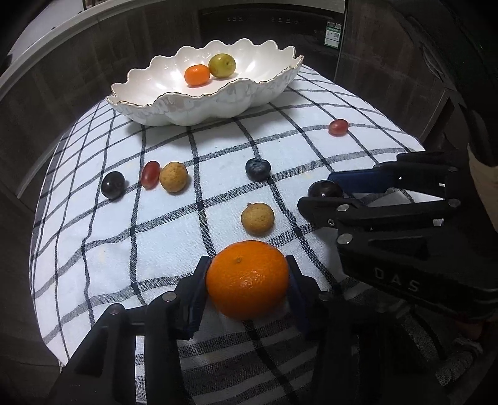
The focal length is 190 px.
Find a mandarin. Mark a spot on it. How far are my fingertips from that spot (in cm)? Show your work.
Where the fingertips would meet: pixel (246, 262), depth ≈ 13.1 cm
Mandarin: pixel (247, 279), depth ≈ 8.5 cm
Forward = object depth − fingertip depth = 8.5 − 13.1 = -4.6 cm
Right of the fingertips ≈ 0.1 cm
Down from the fingertips ≈ -0.4 cm
Straight-line distance = √(forward² + right² + down²) = √((-4.6)² + 0.1² + (-0.4)²) = 4.6 cm
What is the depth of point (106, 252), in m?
0.129
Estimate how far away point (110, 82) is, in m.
0.438
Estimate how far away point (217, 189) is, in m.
0.160
